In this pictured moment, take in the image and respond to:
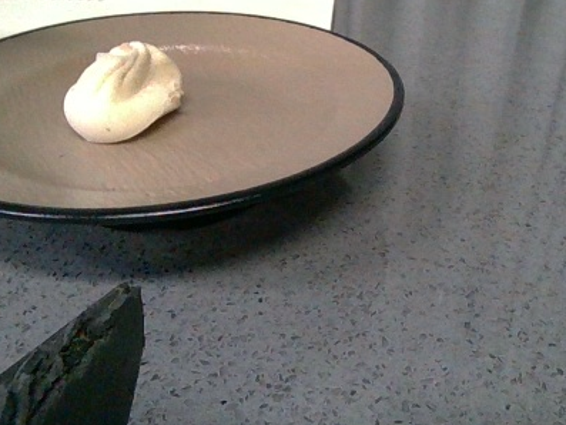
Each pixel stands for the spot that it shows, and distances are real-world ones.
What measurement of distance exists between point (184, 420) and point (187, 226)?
93 millimetres

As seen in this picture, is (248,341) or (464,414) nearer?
(464,414)

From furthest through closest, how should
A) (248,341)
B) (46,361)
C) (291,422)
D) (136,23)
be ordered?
(136,23), (248,341), (291,422), (46,361)

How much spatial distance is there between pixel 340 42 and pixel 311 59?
0.018 meters

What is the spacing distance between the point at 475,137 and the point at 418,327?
160 mm

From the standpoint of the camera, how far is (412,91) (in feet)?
1.237

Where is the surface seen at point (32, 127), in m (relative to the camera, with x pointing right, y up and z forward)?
(-0.117, 0.040, 0.270)

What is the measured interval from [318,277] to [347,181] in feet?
0.239

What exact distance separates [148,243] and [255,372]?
0.269 ft

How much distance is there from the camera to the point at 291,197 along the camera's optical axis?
0.266 metres

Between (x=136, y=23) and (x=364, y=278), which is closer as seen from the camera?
(x=364, y=278)

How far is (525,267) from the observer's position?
8.79 inches

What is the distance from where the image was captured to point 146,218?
0.174 metres

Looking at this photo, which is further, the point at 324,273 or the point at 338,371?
the point at 324,273

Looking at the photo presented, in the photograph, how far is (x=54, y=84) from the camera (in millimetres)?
299

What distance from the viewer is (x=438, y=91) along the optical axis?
377 millimetres

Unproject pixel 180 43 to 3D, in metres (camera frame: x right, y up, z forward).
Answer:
(-0.062, 0.102, 0.341)

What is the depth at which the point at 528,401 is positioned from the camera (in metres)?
0.172

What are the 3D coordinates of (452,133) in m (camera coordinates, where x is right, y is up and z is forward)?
(0.099, 0.046, 0.325)

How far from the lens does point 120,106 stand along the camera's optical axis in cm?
24.7

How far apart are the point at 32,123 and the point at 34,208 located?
0.113m

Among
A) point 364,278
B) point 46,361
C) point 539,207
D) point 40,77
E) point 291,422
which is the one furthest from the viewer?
point 40,77

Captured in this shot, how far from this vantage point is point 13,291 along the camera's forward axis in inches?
8.53
